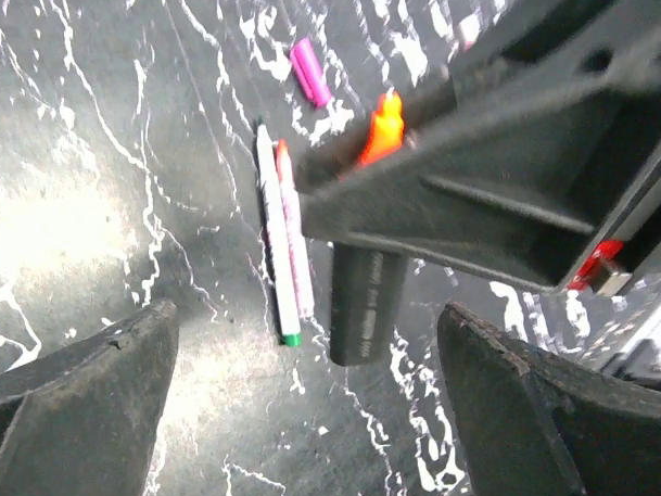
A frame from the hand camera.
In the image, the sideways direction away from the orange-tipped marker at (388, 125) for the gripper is left.
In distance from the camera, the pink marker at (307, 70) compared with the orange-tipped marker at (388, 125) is farther.
